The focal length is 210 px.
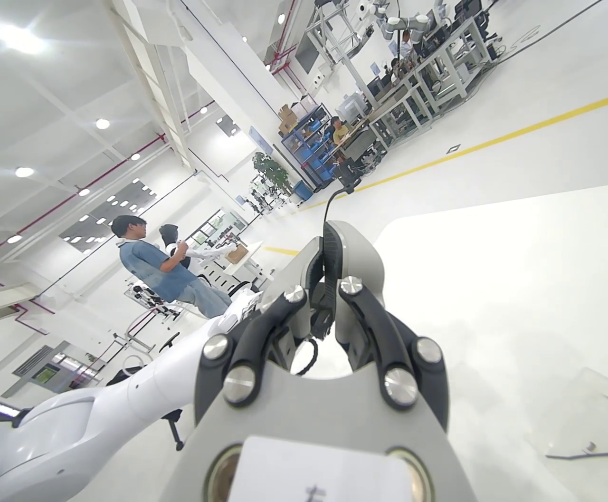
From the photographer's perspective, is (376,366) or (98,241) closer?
(376,366)

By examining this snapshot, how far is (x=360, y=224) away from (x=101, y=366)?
19.965ft

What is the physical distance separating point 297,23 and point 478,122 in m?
5.846

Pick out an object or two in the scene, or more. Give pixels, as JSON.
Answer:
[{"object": "zip tie", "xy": [347, 189]}]

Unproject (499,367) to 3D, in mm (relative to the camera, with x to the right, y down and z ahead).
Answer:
(227, 170, 272)

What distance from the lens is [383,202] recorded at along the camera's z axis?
101.75 inches

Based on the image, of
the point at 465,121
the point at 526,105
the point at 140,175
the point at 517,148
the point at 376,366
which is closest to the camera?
the point at 376,366

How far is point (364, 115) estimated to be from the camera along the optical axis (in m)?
4.053

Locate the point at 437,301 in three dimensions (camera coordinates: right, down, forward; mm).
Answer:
(217, 125, 396)

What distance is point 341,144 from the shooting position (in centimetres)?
392.3

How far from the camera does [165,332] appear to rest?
4341 mm

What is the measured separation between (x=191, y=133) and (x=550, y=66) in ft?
24.286

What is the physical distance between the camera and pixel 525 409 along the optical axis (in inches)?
9.12

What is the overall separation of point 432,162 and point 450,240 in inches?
92.24

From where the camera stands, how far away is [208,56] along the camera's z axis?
3908mm

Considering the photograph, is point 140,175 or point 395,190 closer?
point 395,190

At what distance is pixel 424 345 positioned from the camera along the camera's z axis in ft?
0.222

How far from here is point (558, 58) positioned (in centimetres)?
214.1
